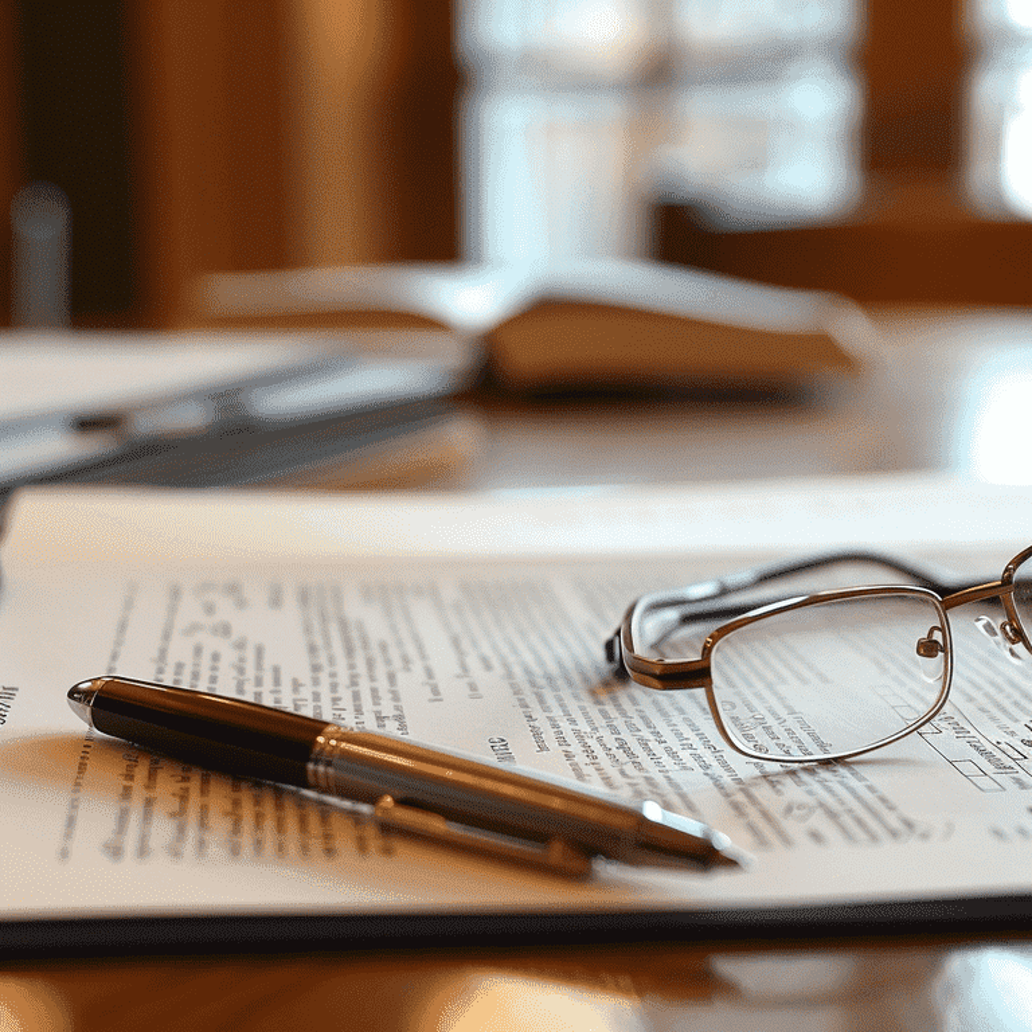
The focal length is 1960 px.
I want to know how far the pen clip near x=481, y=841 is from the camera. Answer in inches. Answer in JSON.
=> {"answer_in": 14.2}
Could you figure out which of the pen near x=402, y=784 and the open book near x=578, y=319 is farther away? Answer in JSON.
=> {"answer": "open book"}
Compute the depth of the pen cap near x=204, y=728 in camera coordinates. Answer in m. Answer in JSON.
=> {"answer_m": 0.393}
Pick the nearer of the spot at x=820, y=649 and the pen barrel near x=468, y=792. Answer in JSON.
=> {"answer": "pen barrel near x=468, y=792"}
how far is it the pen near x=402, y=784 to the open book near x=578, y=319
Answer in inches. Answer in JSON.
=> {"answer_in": 24.5}
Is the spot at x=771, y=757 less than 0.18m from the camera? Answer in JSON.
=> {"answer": false}
